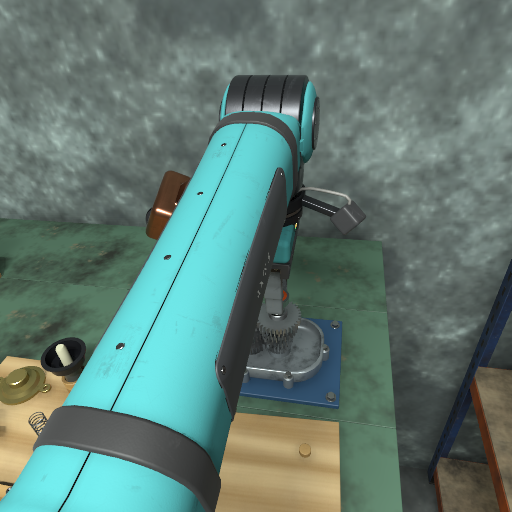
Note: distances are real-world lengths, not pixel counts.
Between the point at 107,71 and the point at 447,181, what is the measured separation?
0.62 metres

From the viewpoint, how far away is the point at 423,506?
1.21m

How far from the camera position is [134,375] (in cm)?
17.2

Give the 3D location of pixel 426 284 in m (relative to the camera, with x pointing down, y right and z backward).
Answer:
(0.060, 0.356, -0.866)

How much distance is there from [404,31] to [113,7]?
449 millimetres

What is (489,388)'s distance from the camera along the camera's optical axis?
3.025 feet

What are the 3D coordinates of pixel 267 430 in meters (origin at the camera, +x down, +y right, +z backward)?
(0.214, 0.014, -0.508)

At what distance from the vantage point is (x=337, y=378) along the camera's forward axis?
562mm

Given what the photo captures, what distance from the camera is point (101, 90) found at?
74.4 cm

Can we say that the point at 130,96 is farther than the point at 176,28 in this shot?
Yes

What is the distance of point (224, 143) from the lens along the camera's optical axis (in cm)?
30.0

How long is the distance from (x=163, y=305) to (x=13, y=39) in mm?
755

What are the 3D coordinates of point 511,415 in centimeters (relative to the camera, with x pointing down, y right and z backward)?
(33.4, 53.5, -86.9)

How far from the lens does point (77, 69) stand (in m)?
0.73

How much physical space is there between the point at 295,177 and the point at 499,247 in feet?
2.01

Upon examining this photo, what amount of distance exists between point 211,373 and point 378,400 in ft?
1.38

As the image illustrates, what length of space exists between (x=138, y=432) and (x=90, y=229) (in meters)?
0.84

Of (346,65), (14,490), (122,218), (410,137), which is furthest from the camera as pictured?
(122,218)

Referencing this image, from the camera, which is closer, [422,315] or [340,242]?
[340,242]

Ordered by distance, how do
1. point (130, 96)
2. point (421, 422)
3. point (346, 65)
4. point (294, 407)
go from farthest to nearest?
1. point (421, 422)
2. point (130, 96)
3. point (346, 65)
4. point (294, 407)

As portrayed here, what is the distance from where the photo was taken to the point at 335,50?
63.3 centimetres

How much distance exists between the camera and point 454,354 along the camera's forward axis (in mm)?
973

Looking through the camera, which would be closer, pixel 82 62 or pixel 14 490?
pixel 14 490
